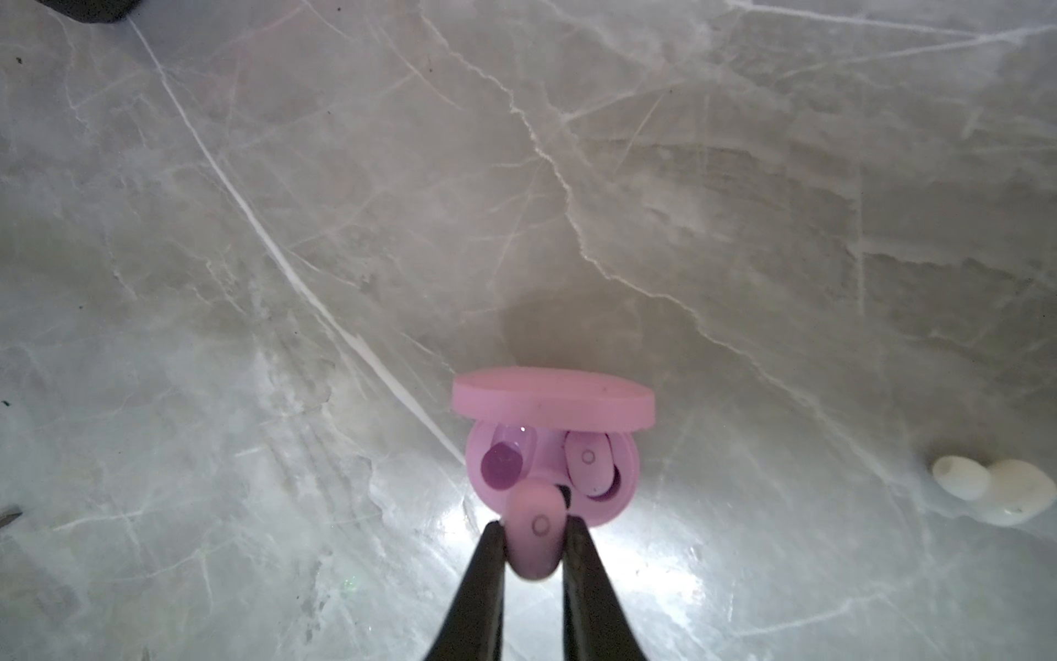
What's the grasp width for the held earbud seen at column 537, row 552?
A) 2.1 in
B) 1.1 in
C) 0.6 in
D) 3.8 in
C) 0.6 in
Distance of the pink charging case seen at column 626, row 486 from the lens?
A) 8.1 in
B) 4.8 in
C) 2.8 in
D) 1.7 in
B) 4.8 in
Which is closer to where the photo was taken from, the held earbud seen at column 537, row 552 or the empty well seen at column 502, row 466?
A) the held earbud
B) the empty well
A) the held earbud
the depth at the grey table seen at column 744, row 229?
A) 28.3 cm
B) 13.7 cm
B) 13.7 cm
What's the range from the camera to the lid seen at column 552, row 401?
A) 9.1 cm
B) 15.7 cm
A) 9.1 cm
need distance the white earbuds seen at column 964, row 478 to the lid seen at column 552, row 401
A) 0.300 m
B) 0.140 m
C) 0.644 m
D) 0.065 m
B) 0.140 m
